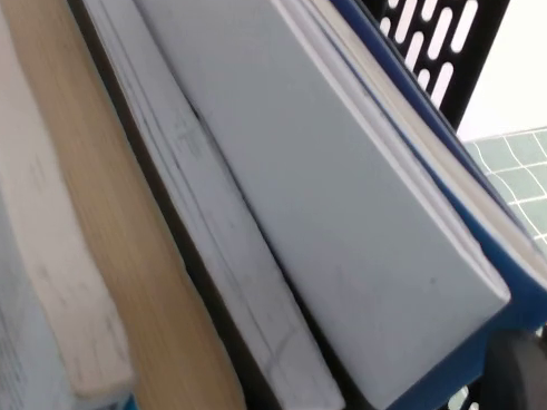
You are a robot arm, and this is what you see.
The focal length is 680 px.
what depth is the surface at 197,304 at
A rough figure will do. Answer: 157mm.
Estimate depth: the surface at 449,69. A rough figure will do. Answer: 358mm.
Judging by depth only, is the surface at 248,386 nearer to the viewer than the surface at 207,97? Answer: Yes.
Camera-to-surface at 496,119 range? A rough figure will do. Answer: 786mm.
Is the surface at 313,171 nearer to the camera than the surface at 440,298, or the other way round? Answer: The surface at 440,298.
dist the surface at 248,386 to the surface at 207,97? A rough figure will do. Answer: 77mm.
Can you measure the surface at 197,304 to the surface at 313,171? A rough figure will do. Answer: 41mm.
